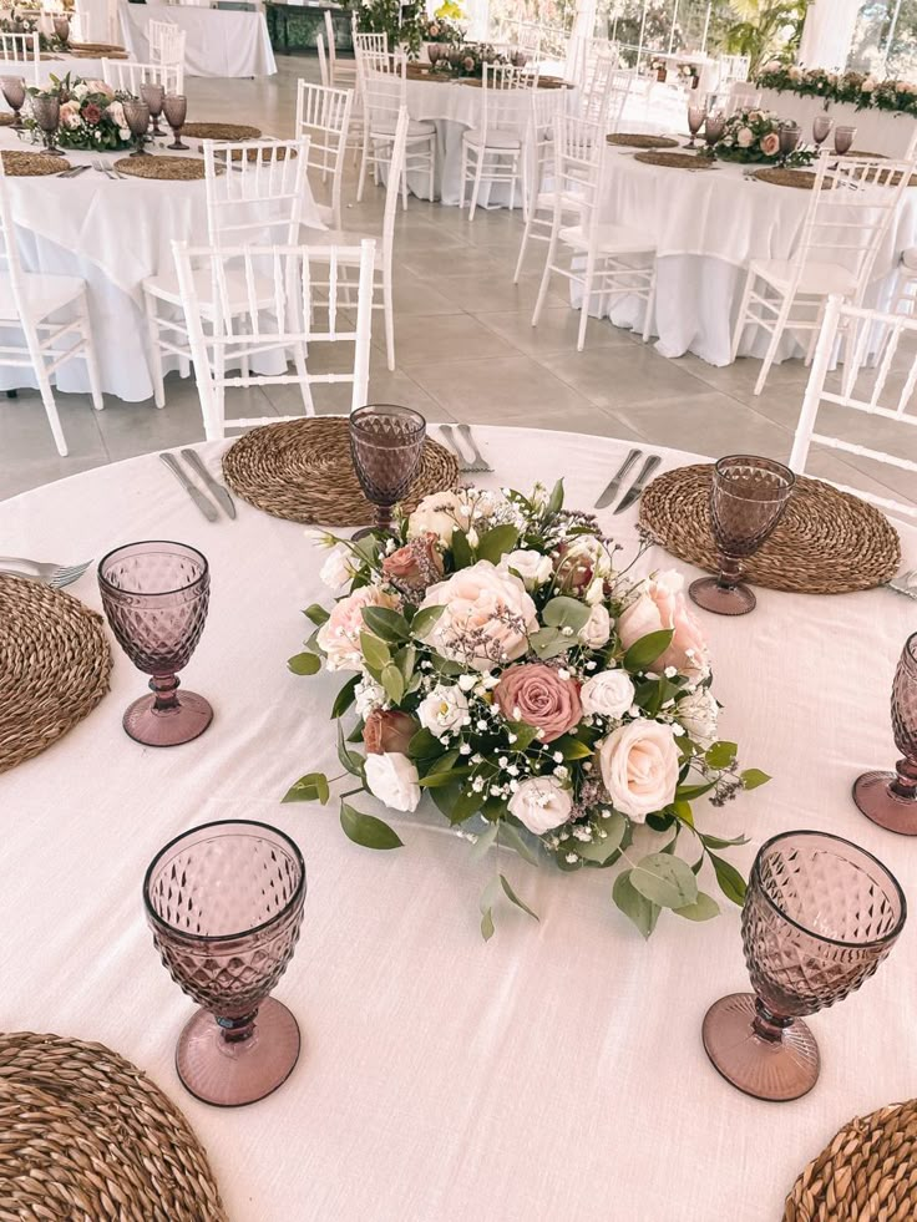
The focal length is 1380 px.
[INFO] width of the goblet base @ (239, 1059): 0.07 m
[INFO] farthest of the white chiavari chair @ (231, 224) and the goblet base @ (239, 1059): The white chiavari chair
